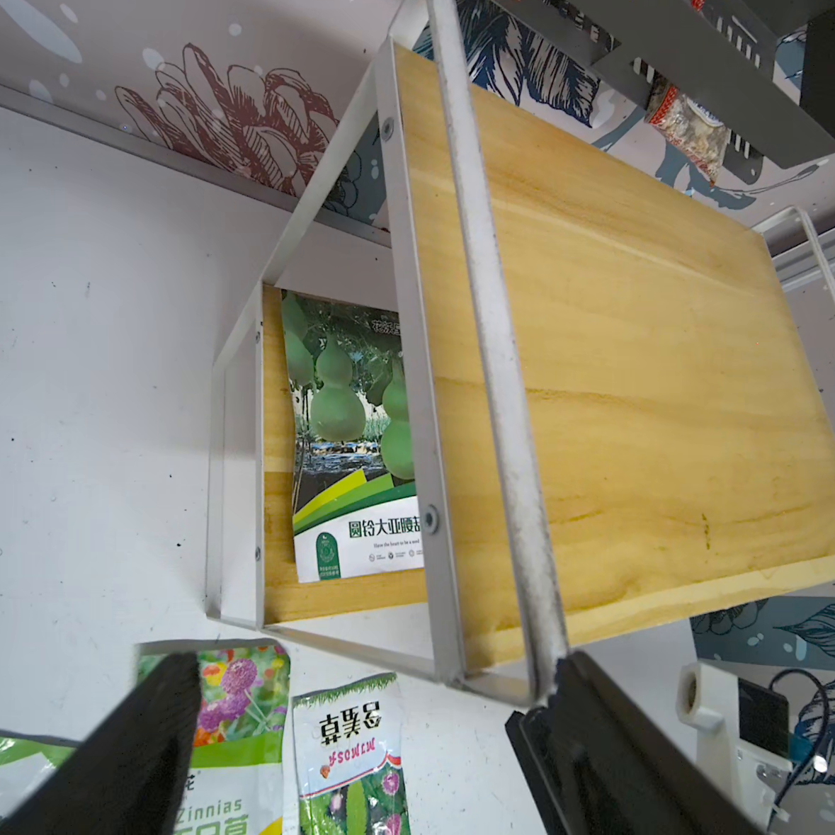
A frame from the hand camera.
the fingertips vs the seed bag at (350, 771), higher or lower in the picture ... higher
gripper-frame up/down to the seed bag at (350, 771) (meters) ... down: 0.360
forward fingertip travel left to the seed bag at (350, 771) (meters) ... 0.167
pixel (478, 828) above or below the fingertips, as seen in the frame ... below
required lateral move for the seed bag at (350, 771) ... left
